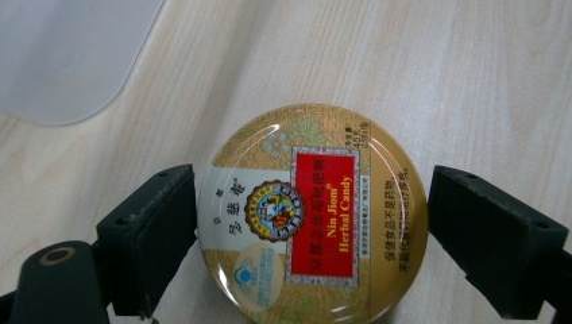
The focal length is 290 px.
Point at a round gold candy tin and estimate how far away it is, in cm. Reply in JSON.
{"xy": [312, 205], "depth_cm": 8.9}
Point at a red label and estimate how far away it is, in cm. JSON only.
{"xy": [323, 251], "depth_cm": 8.6}
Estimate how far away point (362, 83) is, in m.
0.122
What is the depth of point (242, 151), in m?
0.092
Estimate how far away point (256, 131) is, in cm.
9.3
